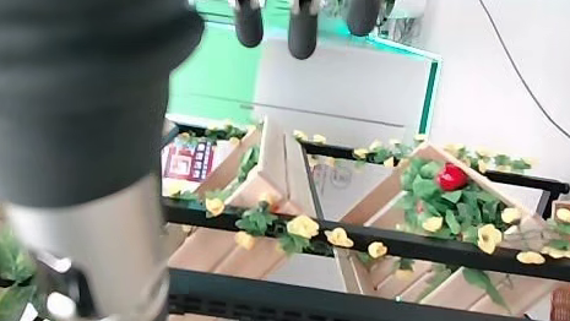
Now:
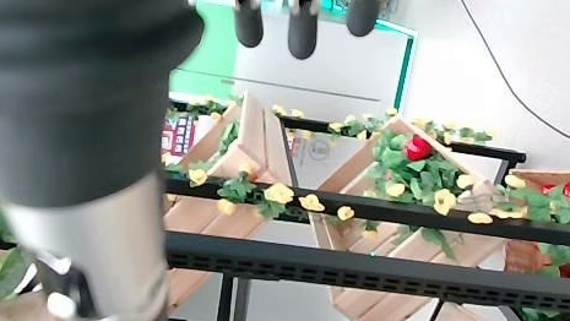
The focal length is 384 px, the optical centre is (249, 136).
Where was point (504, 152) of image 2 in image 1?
[545, 182]
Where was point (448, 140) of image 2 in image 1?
[482, 168]
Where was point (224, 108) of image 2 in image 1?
[244, 133]
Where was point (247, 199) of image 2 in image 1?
[267, 231]
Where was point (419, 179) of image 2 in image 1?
[456, 211]
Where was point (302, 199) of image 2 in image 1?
[328, 233]
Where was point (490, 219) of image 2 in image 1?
[542, 259]
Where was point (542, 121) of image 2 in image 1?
out of view
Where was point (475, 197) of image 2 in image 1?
[522, 234]
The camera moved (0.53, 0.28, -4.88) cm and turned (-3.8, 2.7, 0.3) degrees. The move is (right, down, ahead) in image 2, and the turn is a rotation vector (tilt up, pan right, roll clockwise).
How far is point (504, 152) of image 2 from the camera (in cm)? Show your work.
Match in image 1: (545, 182)
Lens distortion: small
Corrected for the turn = (545, 182) rotated by (3.8, -2.7, -0.3) degrees = (516, 154)
Shift in x = 516 - 504 = 12 px
Pixels from centre = 516 - 249 = 267 px
Depth = (focal length · move right - pixels from centre · move ahead) / shift = (384 · 0.53 - 267 · (-4.88)) / 12 = (203.52 - (-1302.96)) / 12 = 1506.48 / 12 = 125.5 cm
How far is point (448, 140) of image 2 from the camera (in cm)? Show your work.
Match in image 1: (482, 168)
Lens distortion: small
Corrected for the turn = (482, 168) rotated by (3.8, -2.7, -0.3) degrees = (457, 141)
Shift in x = 457 - 448 = 9 px, too small to triangulate
Estimated depth ≈ 121.8 cm
